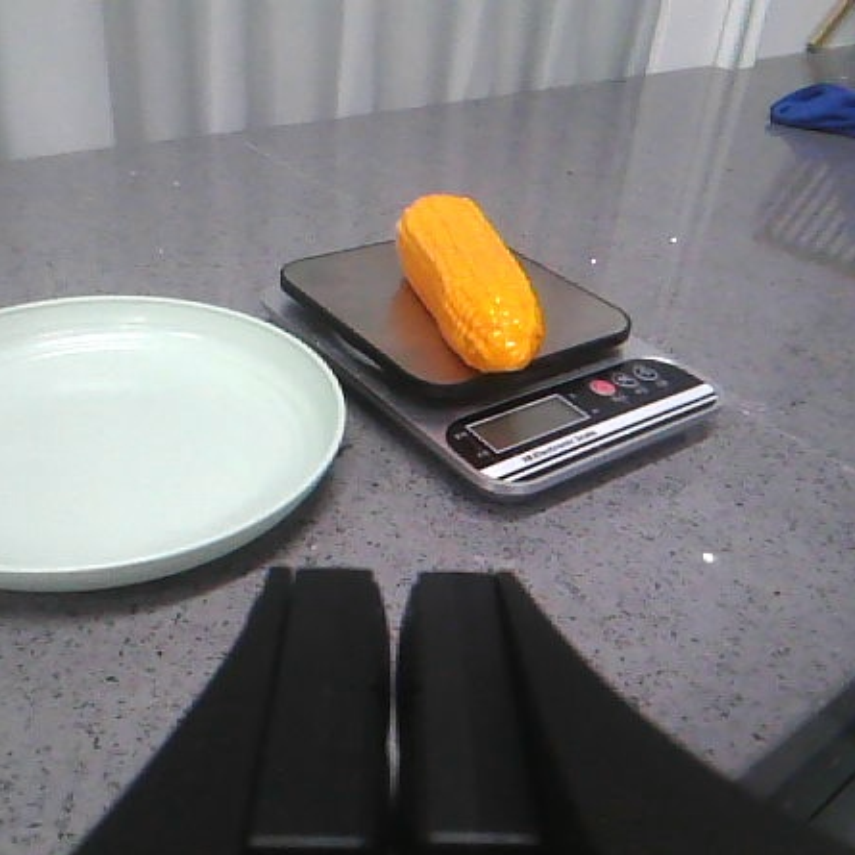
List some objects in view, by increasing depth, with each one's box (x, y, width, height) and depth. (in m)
1. yellow corn cob: [396, 194, 148, 177], 0.409 m
2. digital kitchen scale: [263, 242, 456, 258], 0.429 m

